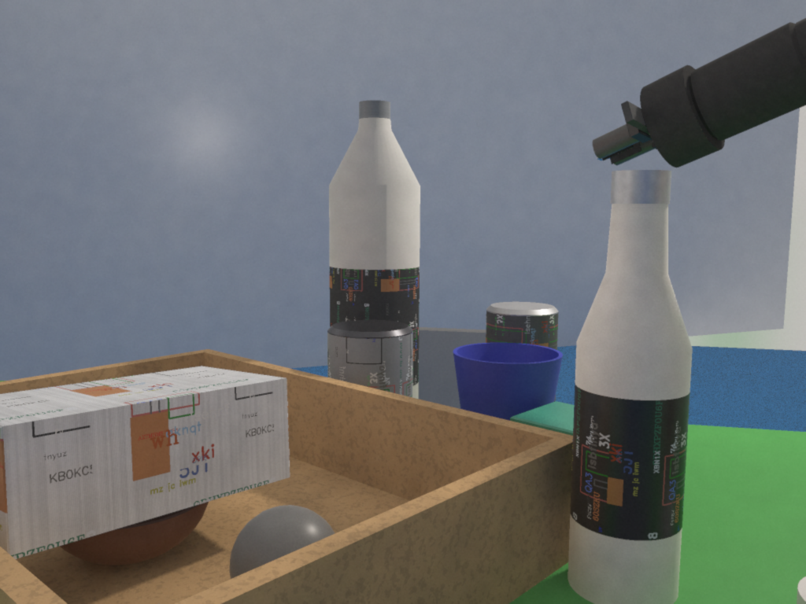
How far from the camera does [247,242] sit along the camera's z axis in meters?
3.829

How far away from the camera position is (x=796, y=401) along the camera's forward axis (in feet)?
11.055

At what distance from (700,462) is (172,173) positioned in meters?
3.430

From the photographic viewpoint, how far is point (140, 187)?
141.45 inches

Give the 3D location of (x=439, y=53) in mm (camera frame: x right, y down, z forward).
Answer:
(207, -1412, 4120)

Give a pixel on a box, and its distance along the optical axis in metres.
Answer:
[134, 451], 0.382 metres

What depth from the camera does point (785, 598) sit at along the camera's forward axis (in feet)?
1.308

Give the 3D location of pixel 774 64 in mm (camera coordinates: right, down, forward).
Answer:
(255, -163, 500)

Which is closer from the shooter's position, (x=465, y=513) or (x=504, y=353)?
(x=465, y=513)

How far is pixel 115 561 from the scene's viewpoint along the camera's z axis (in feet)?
1.341

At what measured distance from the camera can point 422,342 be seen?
2529 mm

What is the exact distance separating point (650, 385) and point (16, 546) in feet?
1.035

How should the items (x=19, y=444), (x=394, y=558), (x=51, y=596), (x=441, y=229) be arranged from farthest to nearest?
(x=441, y=229), (x=19, y=444), (x=394, y=558), (x=51, y=596)

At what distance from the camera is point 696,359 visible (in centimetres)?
429.7

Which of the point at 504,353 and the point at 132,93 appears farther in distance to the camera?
the point at 132,93

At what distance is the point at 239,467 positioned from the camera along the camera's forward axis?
431 millimetres

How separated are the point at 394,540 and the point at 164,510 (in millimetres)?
149

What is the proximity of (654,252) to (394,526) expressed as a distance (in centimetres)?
19.0
